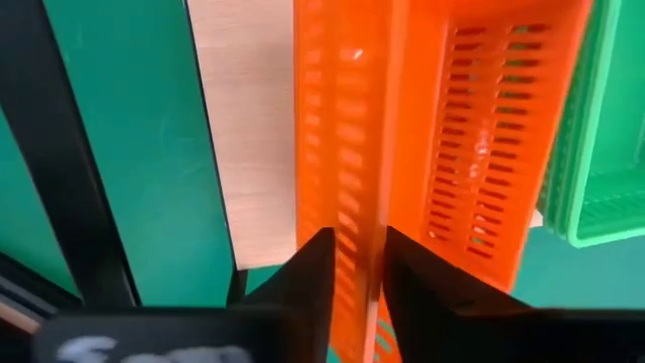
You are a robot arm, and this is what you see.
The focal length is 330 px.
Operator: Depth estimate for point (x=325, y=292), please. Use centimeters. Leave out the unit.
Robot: 7.2
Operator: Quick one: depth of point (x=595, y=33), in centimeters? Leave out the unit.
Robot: 13.9
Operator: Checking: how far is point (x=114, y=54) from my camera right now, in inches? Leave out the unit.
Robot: 8.0
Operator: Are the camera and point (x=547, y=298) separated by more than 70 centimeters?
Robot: no
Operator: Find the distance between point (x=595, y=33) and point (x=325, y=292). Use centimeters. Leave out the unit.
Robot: 16.0
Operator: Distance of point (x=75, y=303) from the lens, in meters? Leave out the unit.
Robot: 0.250
